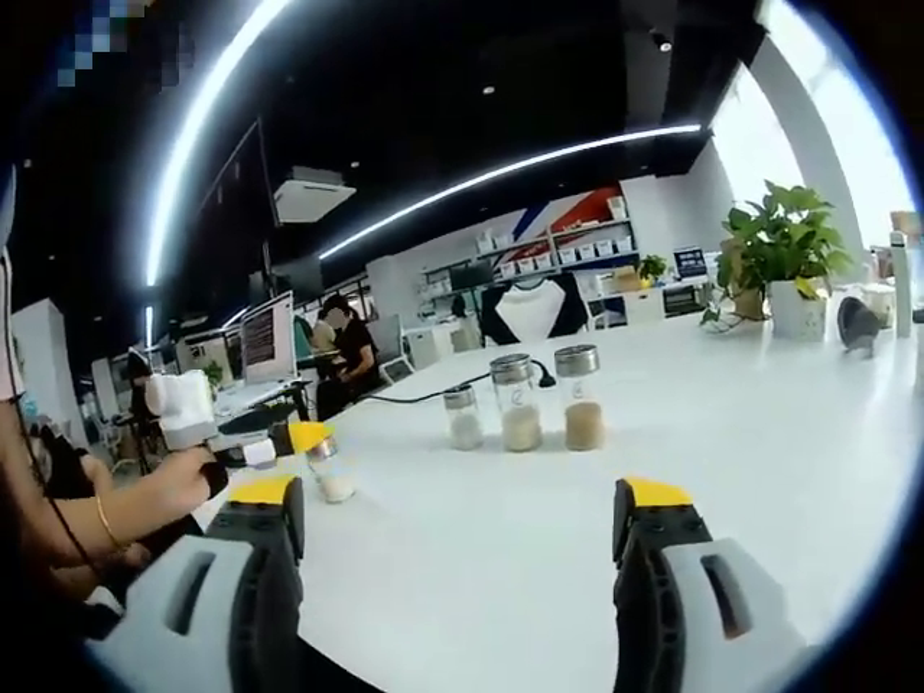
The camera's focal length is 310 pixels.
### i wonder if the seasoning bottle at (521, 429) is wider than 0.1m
No.

